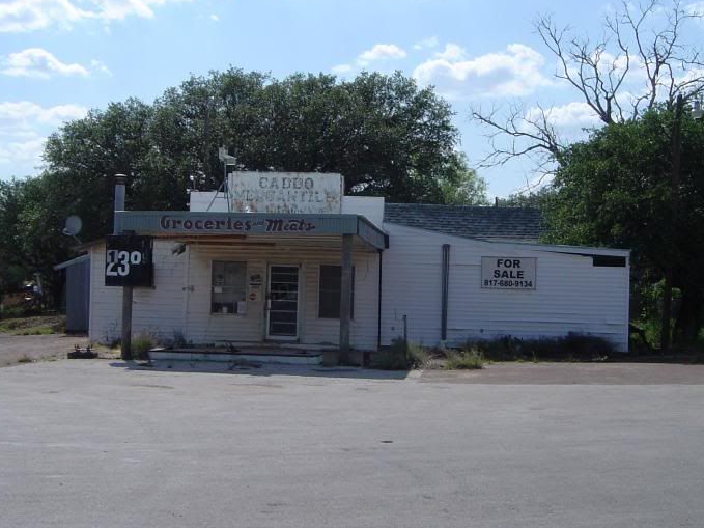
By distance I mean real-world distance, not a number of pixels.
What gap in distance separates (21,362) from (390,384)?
8663 mm

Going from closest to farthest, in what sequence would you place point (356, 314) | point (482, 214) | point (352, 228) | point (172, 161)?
point (352, 228) → point (356, 314) → point (482, 214) → point (172, 161)

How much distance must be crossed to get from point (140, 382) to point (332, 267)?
8.50 m

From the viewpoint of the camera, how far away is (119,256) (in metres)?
20.4

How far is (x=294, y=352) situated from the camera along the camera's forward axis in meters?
20.5

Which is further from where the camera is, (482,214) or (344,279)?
(482,214)

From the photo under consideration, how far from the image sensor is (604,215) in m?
23.7

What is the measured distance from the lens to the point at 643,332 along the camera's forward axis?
24207 mm

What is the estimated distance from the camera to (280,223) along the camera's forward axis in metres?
19.0

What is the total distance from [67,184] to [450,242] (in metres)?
24.7

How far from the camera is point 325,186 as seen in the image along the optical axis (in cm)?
2188

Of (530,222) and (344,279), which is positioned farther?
(530,222)

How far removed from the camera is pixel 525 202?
46048mm

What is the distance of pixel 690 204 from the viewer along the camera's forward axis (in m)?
23.7

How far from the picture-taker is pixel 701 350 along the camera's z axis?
77.8 ft

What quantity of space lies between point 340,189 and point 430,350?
187 inches

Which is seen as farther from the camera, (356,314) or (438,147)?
(438,147)

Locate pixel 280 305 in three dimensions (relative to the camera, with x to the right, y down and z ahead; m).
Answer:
(-1.93, 1.12, 23.82)

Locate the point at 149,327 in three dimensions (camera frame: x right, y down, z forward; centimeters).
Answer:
(-550, 172, 2401)

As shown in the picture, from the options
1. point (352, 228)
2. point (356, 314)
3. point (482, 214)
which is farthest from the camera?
point (482, 214)

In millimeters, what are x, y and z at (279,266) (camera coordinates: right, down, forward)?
(-1955, 56, 23761)

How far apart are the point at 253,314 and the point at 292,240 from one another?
2.74 metres

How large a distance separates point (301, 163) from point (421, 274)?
735 inches
